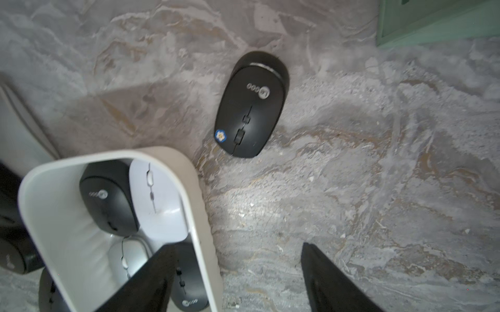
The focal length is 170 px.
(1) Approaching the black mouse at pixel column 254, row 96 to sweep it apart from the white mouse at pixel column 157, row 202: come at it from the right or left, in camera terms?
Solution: Left.
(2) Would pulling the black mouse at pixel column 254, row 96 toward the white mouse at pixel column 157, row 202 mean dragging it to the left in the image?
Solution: Yes.
